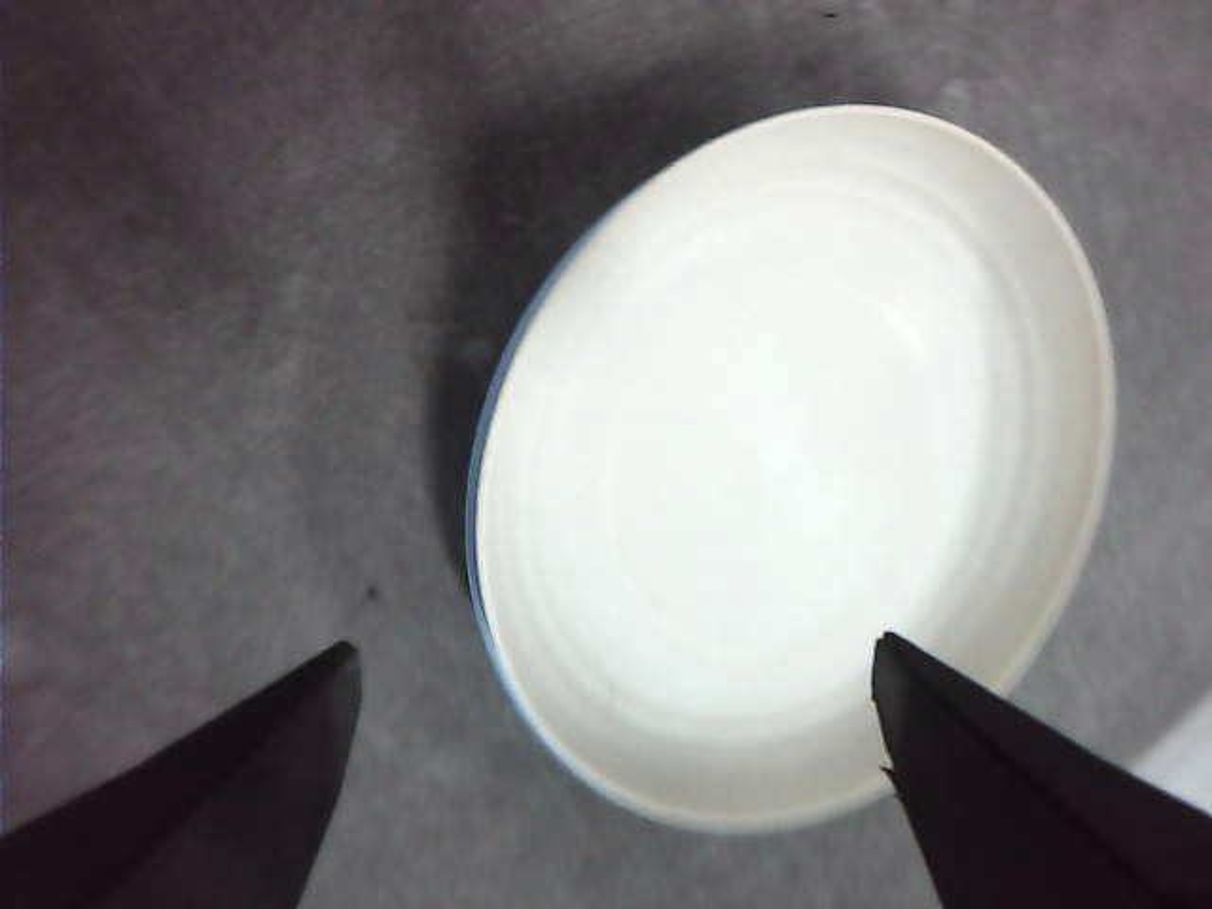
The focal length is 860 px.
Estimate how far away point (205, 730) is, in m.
0.096
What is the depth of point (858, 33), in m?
0.254
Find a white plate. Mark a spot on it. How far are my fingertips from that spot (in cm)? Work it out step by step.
Where the fingertips would meet: at (627, 661), depth: about 12.3 cm
White plate: at (796, 455), depth: about 26.1 cm
Ahead = object depth - fingertip depth = 26.1 - 12.3 = 13.8 cm
Right of the fingertips: about 5.2 cm
Down from the fingertips: about -3.0 cm
Total distance = sqrt(ahead^2 + right^2 + down^2) = sqrt(13.8^2 + 5.2^2 + (-3.0)^2) = 15.0 cm
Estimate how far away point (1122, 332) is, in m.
0.327
